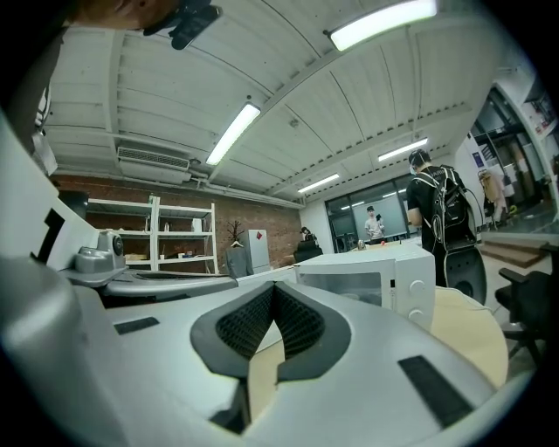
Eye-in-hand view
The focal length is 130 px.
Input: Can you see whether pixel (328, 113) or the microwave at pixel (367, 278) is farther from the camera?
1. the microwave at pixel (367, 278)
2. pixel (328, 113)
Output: 2
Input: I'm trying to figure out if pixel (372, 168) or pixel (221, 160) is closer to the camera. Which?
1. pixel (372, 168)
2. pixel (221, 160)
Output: 2
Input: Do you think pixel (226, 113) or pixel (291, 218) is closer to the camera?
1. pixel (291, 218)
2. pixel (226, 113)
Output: 2
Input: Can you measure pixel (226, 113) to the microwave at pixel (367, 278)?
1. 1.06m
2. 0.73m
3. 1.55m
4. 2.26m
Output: 4
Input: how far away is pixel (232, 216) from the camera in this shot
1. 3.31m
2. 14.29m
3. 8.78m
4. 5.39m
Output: 1
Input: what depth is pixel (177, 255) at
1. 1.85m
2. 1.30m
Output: 1
